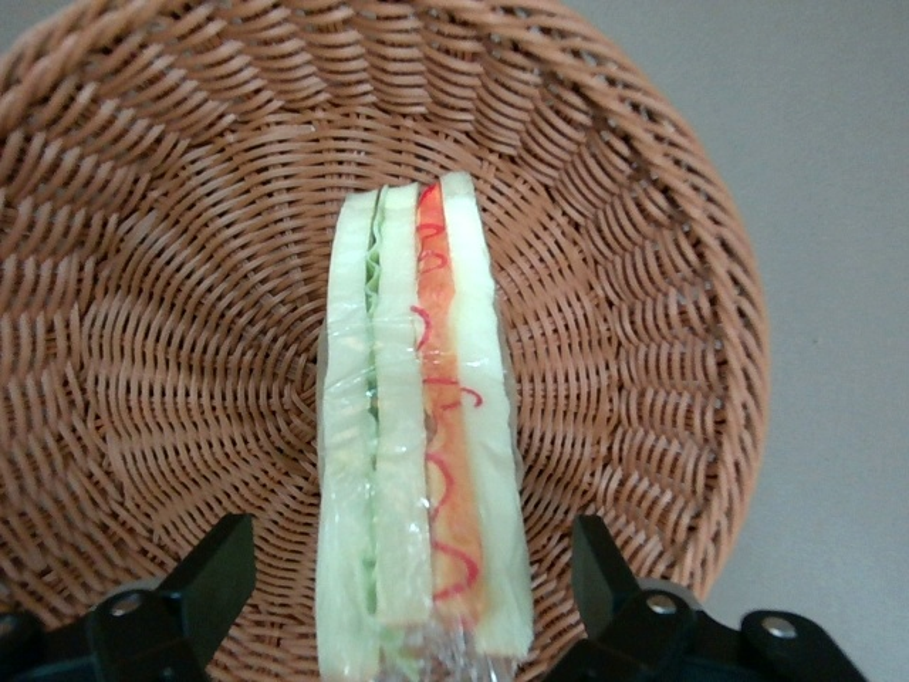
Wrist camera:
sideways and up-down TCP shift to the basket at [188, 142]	0.088 metres to the left and 0.120 metres up.
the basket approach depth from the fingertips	0.061 metres.
